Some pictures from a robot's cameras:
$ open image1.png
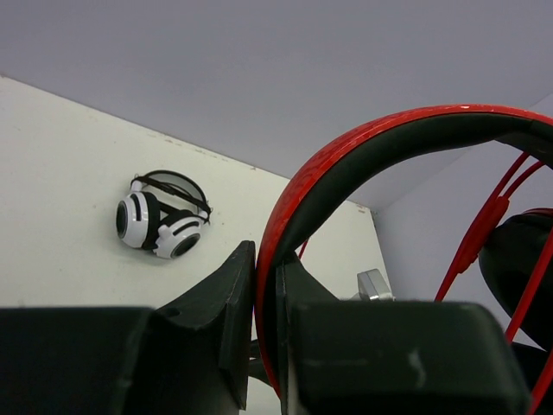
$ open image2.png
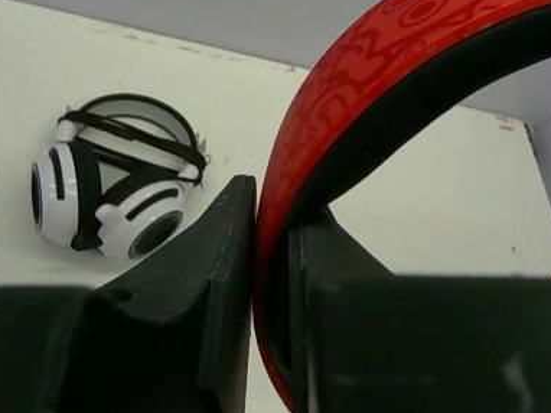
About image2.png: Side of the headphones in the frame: left.
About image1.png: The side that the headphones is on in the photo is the left.
